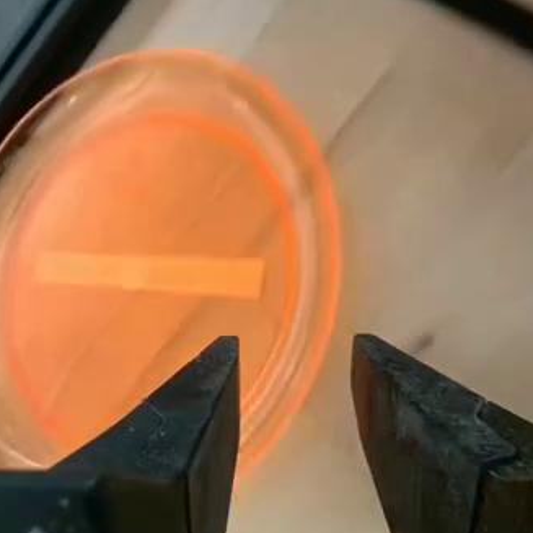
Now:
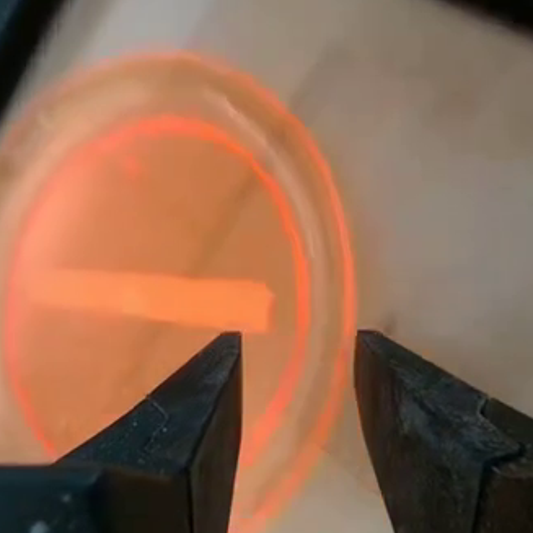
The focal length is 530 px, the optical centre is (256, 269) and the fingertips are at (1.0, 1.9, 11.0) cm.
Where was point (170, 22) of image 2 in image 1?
[231, 25]
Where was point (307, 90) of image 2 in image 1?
[354, 110]
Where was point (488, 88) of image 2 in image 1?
out of view
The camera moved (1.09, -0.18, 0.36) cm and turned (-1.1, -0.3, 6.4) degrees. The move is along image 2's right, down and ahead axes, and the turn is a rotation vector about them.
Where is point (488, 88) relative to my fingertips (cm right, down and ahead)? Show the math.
Same point in image 1: out of view, so can't triangulate
Estimated depth ≈ 12.7 cm
Right of the camera = (x - centre x) · depth / focal length = (488 - 256) · 12.7 / 530 = 5.6 cm
Down from the camera = (y - centre y) · depth / focal length = (88 - 269) · 12.7 / 530 = -4.3 cm
From the fingertips = (right, down, depth) - fingertips = (5.6, -4.3, 12.7) - (1.0, 1.9, 11.0) = (4.6, -6.2, 1.7) cm
Between the fingers? no
